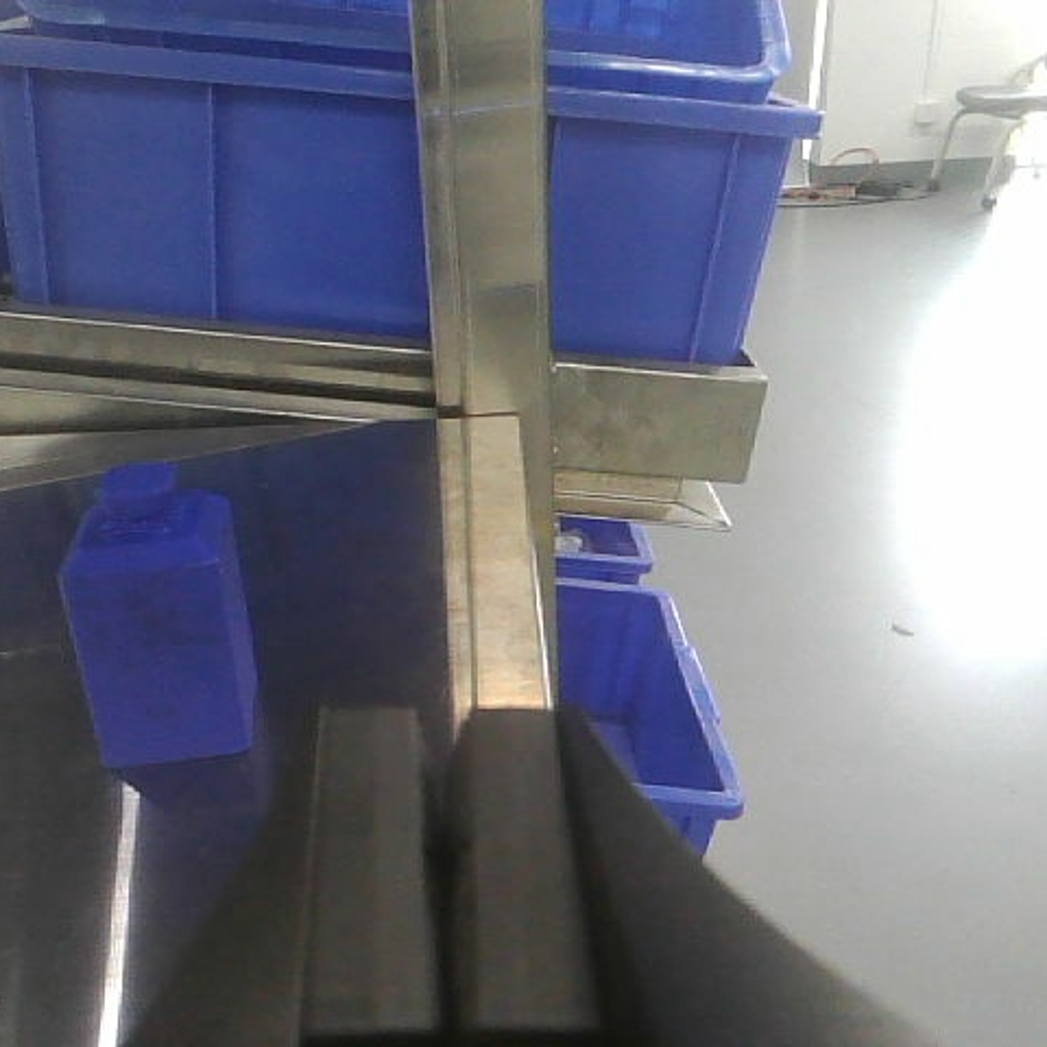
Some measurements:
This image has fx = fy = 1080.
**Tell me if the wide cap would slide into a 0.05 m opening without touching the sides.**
yes

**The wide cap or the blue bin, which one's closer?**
the wide cap

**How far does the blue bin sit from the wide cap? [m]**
0.993 m

